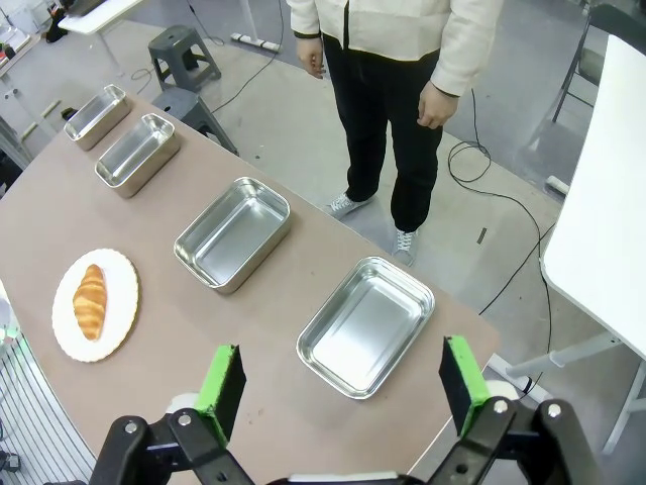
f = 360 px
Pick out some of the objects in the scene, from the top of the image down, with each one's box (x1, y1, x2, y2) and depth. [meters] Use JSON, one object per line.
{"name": "white table", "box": [231, 0, 282, 54], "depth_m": 2.338}
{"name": "gray plastic stool", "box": [148, 25, 221, 92], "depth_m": 1.751}
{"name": "white table", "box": [507, 36, 646, 454], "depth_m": 0.540}
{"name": "black cable", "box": [130, 68, 152, 94], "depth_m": 2.446}
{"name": "rectangular metal tray", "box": [64, 85, 131, 151], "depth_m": 0.835}
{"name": "gray plastic stool", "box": [152, 87, 238, 156], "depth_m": 1.462}
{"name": "rectangular metal tray", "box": [95, 114, 180, 198], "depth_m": 0.734}
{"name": "rectangular metal tray", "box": [174, 178, 291, 293], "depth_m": 0.624}
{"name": "white plate", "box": [52, 249, 139, 362], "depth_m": 0.602}
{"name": "rectangular metal tray", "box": [297, 257, 435, 399], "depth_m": 0.531}
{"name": "croissant", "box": [73, 265, 107, 341], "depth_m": 0.560}

